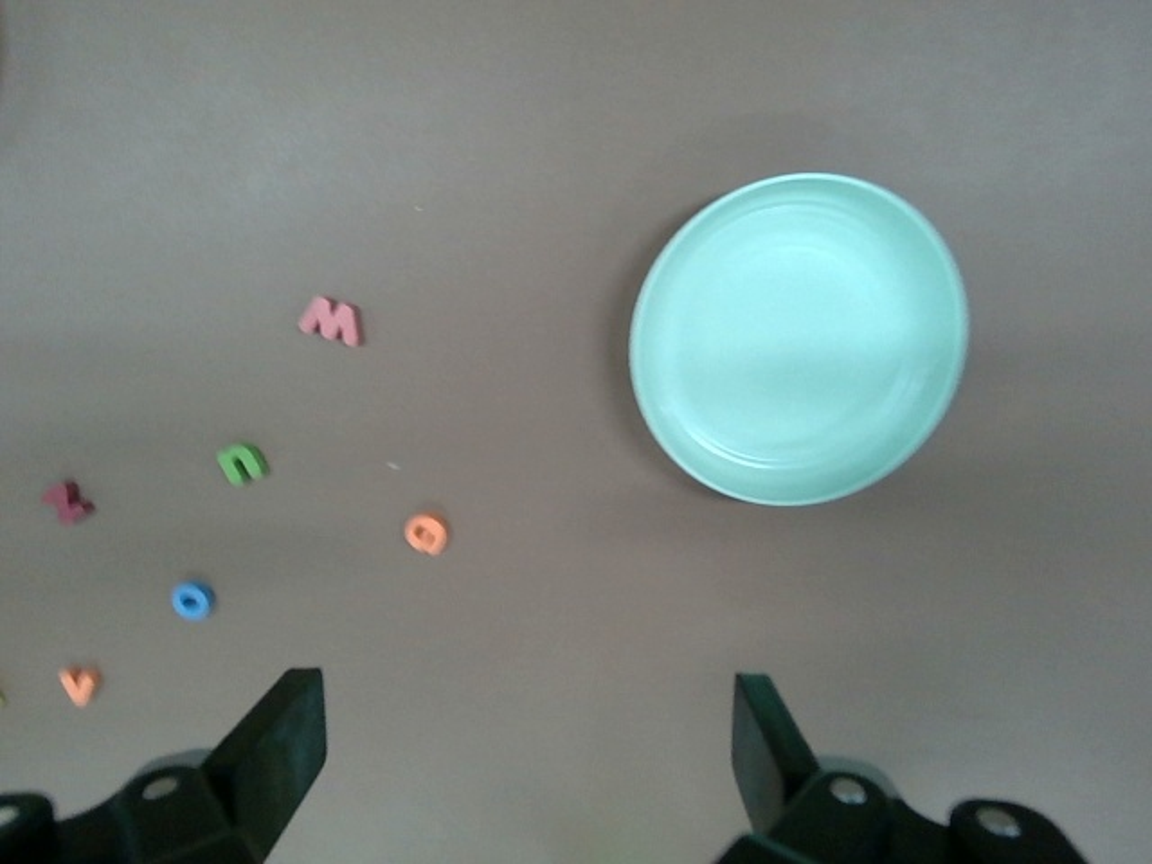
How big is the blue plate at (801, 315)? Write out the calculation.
Real span ≈ 19.9 cm
Edge pixels: (630, 340), (965, 340)
Span in the image = 965 - 630 = 335 px
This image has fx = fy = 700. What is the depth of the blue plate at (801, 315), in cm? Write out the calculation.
Distance = focal length * real span / span in the image = 700 * 19.9 / 335 = 41.6 cm
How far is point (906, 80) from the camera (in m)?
0.396
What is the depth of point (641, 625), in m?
0.491
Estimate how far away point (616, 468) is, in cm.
46.0
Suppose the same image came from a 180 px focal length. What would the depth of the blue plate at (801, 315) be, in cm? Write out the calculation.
Distance = focal length * real span / span in the image = 180 * 19.9 / 335 = 10.7 cm
